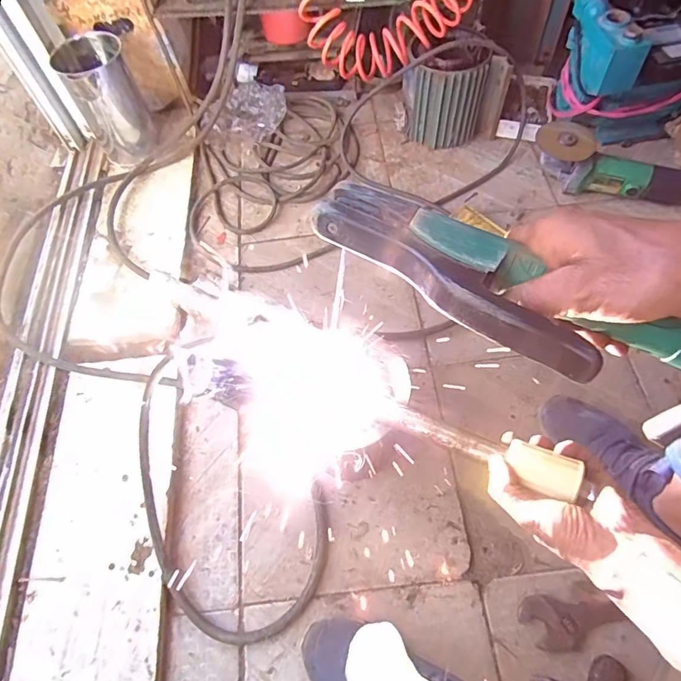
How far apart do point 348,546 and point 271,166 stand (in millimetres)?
715

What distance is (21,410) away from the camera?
69.5 centimetres

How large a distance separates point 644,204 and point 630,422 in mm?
422

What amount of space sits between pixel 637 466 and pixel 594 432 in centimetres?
7.2

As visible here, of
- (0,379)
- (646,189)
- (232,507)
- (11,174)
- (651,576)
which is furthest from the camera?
(11,174)

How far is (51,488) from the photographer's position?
64.8cm

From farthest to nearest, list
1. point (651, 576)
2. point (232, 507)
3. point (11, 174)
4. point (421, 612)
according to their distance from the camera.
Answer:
point (11, 174)
point (232, 507)
point (421, 612)
point (651, 576)

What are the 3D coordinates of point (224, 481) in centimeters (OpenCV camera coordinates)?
(-16.3, 19.8, 65.0)

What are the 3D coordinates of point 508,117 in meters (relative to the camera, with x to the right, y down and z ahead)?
(0.328, -0.435, 0.927)

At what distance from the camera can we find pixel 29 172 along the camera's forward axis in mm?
960

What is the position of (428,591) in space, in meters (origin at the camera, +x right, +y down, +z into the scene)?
(0.109, 0.311, 0.573)

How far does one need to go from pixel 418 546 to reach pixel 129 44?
1.051m

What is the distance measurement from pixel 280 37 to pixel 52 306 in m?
0.678

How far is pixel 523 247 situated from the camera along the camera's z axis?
299mm

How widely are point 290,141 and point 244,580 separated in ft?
2.636

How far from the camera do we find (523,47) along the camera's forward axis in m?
1.011

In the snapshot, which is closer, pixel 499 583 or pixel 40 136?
pixel 499 583

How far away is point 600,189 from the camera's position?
32.88 inches

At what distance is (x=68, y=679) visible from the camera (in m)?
0.533

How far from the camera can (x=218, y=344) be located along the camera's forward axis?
73.7 centimetres

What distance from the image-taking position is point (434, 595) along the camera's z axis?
571mm

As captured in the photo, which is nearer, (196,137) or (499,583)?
(499,583)
